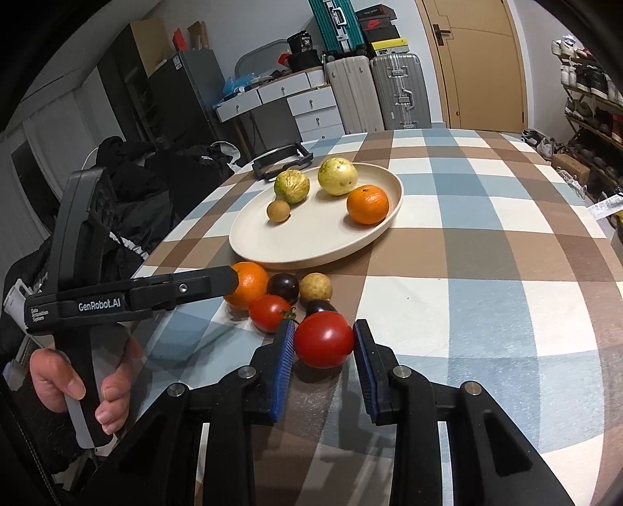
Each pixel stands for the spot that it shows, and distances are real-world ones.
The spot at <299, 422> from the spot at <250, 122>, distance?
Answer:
249.2cm
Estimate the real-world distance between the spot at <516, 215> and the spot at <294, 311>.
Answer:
24.6cm
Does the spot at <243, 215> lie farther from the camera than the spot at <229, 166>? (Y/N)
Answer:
N
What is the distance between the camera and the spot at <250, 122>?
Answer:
195.1cm
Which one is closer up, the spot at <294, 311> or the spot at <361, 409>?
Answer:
the spot at <361, 409>
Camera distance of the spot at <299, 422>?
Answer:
12.3cm
